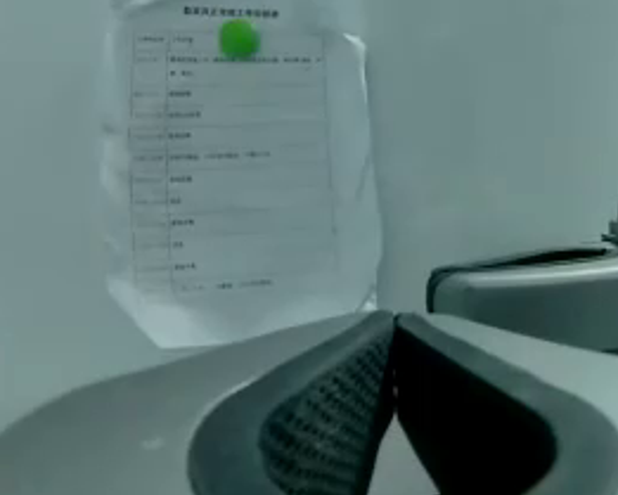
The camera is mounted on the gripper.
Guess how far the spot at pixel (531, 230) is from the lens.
32.8 centimetres
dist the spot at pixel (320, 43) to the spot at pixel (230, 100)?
8.7 centimetres
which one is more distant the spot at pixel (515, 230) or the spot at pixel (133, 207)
the spot at pixel (515, 230)
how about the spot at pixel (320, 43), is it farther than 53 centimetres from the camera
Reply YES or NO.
NO
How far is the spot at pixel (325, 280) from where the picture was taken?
29.5 centimetres
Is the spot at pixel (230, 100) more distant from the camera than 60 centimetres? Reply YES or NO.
NO
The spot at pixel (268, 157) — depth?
27.4 centimetres
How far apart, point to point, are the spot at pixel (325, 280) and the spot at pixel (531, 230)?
21.9 centimetres
